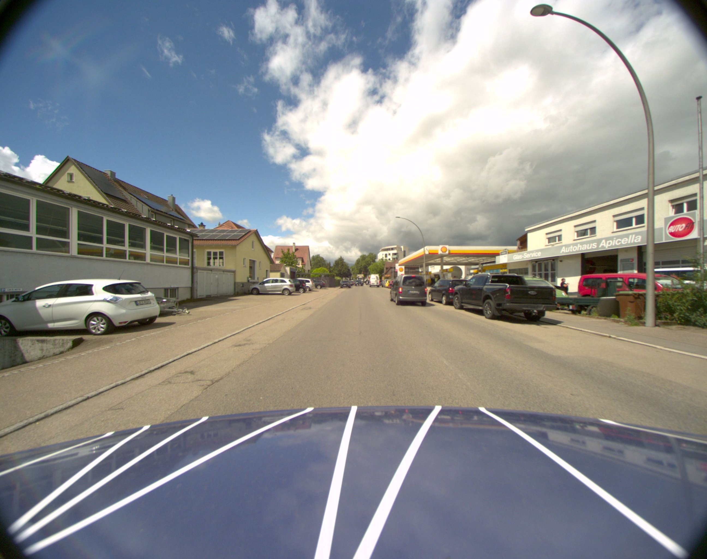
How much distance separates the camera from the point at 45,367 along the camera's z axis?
5.13 meters

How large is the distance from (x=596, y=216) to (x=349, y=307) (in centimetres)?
2126

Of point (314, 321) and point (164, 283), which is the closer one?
point (314, 321)

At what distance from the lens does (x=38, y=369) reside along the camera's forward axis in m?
5.11

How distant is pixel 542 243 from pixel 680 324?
21347mm

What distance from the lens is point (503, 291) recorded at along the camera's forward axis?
8809mm

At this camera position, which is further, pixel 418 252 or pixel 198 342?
pixel 418 252

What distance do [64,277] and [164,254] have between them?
16.6ft

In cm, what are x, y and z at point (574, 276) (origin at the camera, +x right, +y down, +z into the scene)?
(1930, -51, 2186)

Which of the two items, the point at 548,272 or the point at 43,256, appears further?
the point at 548,272

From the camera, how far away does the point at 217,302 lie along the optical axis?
53.8ft

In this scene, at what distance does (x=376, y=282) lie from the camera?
5196cm

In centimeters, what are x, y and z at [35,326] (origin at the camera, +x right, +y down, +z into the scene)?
(-859, 119, 668)

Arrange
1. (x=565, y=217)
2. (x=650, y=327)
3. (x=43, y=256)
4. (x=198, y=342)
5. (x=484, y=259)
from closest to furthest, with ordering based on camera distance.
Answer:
(x=198, y=342) → (x=650, y=327) → (x=43, y=256) → (x=565, y=217) → (x=484, y=259)

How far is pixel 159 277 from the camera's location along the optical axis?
13759 millimetres

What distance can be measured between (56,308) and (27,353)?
1.22 metres

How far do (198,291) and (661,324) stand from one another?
22.1 meters

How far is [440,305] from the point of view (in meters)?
16.2

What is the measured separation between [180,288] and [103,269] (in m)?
4.80

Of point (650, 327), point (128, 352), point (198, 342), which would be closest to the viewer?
point (128, 352)

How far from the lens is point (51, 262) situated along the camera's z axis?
888cm

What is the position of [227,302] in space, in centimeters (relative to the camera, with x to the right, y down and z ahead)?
(-857, 134, 1669)

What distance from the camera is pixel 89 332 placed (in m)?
6.71
